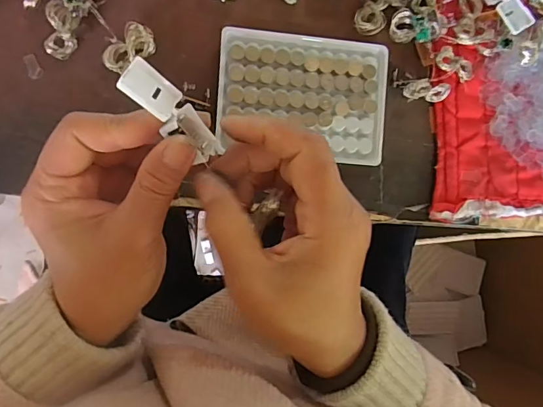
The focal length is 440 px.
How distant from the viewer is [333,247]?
7.85 inches

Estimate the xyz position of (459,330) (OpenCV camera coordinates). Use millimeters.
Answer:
(440, 298, 1036)

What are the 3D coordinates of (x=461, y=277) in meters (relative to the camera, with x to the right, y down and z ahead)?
(0.446, 0.173, 1.037)

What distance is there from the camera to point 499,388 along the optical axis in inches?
39.57

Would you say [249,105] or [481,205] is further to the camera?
[481,205]

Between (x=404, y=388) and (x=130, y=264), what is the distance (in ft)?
0.552

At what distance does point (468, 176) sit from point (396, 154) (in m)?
0.062

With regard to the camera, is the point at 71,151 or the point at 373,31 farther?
the point at 373,31

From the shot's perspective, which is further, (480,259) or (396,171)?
(480,259)

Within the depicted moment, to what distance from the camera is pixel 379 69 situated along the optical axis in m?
0.349

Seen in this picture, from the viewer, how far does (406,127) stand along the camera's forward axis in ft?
1.187

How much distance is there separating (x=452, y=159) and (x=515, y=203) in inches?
2.75

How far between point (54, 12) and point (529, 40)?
14.38 inches

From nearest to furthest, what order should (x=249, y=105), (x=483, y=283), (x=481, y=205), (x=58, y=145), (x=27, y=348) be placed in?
(x=58, y=145) → (x=27, y=348) → (x=249, y=105) → (x=481, y=205) → (x=483, y=283)

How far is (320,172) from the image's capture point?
19.4cm

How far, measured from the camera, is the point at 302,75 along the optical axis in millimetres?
338

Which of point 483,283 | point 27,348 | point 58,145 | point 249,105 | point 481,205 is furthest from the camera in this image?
point 483,283

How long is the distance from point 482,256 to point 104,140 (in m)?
1.040

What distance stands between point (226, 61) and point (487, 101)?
21.9 cm

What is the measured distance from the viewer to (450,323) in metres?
1.012

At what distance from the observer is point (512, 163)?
0.370 meters

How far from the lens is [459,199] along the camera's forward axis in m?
0.363

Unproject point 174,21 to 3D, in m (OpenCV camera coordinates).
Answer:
(-0.073, -0.137, 0.334)
